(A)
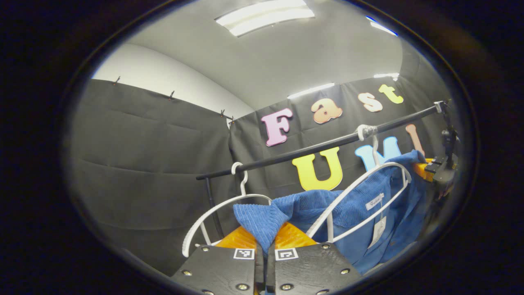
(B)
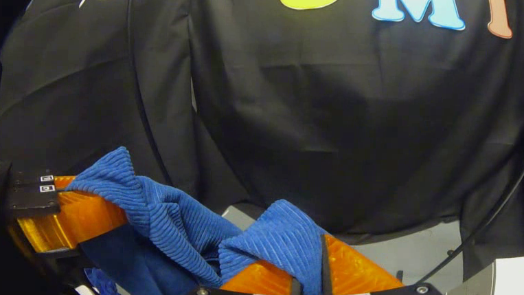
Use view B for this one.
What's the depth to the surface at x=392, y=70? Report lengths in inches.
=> Approx. 23.2in.
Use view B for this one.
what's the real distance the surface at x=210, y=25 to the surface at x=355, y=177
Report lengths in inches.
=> Approx. 38.5in.
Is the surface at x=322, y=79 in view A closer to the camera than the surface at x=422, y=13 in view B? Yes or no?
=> No.
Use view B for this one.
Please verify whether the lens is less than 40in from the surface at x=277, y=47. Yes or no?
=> Yes.
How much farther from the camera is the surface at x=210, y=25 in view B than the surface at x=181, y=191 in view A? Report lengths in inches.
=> 5.6in.
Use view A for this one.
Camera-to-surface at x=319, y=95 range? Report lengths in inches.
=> Approx. 38.3in.
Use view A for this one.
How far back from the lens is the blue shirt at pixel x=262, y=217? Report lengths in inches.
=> Approx. 4.5in.
